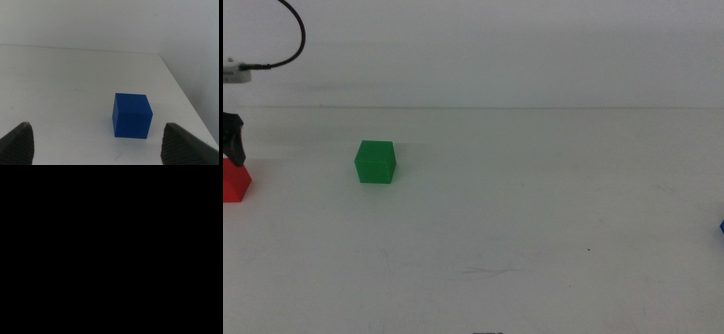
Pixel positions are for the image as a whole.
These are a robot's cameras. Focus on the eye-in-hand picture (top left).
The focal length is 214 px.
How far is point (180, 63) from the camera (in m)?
0.673
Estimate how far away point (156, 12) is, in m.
0.600
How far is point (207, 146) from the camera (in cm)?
9.1
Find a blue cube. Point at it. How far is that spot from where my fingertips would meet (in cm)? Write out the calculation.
Where the fingertips would meet: pixel (100, 136), depth: about 11.9 cm
Blue cube: pixel (131, 114), depth: about 31.5 cm
Forward = object depth - fingertip depth = 31.5 - 11.9 = 19.6 cm
Right of the fingertips: about 5.8 cm
Down from the fingertips: about 2.1 cm
Total distance = sqrt(forward^2 + right^2 + down^2) = sqrt(19.6^2 + 5.8^2 + 2.1^2) = 20.5 cm
